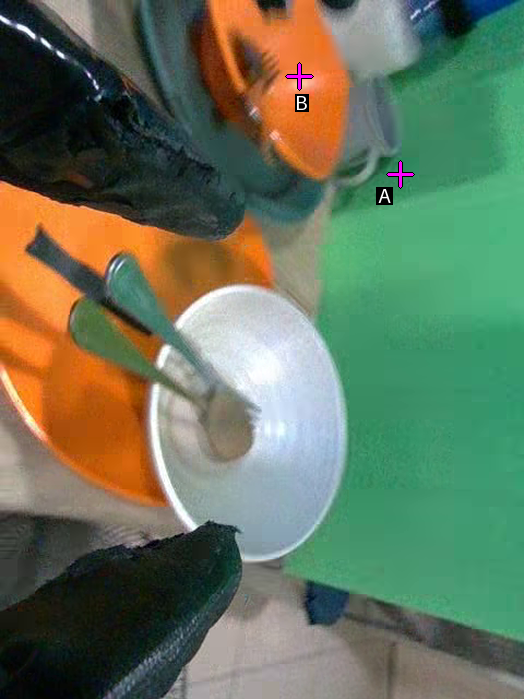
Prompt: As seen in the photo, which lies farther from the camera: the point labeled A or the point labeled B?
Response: The point labeled A.

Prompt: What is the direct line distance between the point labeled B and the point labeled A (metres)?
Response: Around 0.138 m.

